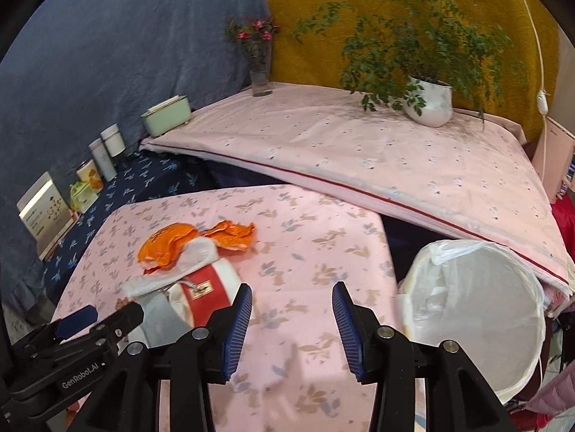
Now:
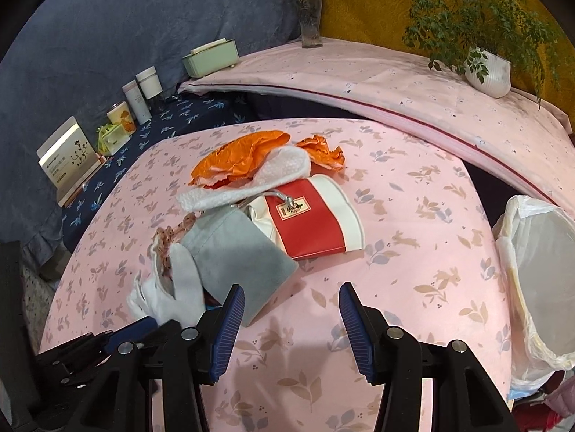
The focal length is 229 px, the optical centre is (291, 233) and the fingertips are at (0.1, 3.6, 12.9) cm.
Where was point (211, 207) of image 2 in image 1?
[143, 294]
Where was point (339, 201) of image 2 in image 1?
[232, 283]
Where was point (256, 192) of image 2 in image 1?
[172, 280]
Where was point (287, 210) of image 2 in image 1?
[196, 292]
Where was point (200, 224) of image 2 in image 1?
[140, 302]
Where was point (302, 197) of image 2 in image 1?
[207, 281]
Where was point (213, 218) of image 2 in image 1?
[147, 299]
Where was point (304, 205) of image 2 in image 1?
[209, 287]
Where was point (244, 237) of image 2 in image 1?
[165, 315]
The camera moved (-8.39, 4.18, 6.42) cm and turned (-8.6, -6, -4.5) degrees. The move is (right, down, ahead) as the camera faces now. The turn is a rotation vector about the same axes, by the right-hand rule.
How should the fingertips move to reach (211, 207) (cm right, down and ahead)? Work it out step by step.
In image 1: (143, 294)
Lens distortion: too large to triangulate
Depth by eye ≈ 17.2 cm
Right of the camera ≈ -6.4 cm
Down from the camera ≈ -2.0 cm
From the fingertips = (right, down, depth) - fingertips = (-6.4, -2.0, 17.2) - (0.1, 3.6, 12.9) = (-6.5, -5.6, 4.3) cm
Between the fingers? no
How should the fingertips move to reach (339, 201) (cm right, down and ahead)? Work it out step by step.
In image 1: (232, 283)
Lens distortion: small
Without the rotation = (232, 283) rotated by (8.6, 6, 4.5) degrees = (256, 244)
Parallax in x = 256 - 339 = -83 px
Pixels from centre = 256 - 291 = -35 px
Depth = (focal length · move right - pixels from centre · move ahead) / parallax = (229 · (-8.39) - (-35) · 6.42) / (-83) = (-1921.31 - (-224.7)) / (-83) = -1696.61 / (-83) = 20.4 cm
Right of the camera = (x - centre x) · depth / focal length = (339 - 291) · 20.4 / 229 = 4.3 cm
Down from the camera = (y - centre y) · depth / focal length = (201 - 233) · 20.4 / 229 = -2.9 cm
From the fingertips = (right, down, depth) - fingertips = (4.3, -2.9, 20.4) - (0.1, 3.6, 12.9) = (4.2, -6.5, 7.5) cm
Between the fingers? no
